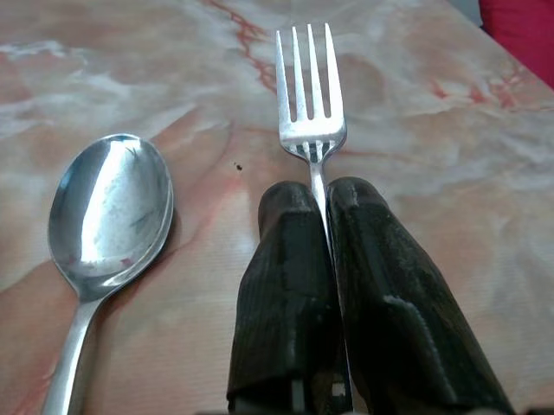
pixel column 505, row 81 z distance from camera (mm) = 219
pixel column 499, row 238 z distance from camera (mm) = 136
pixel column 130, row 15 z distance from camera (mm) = 256
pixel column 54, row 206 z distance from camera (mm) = 120
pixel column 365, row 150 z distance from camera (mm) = 167
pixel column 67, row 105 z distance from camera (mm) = 179
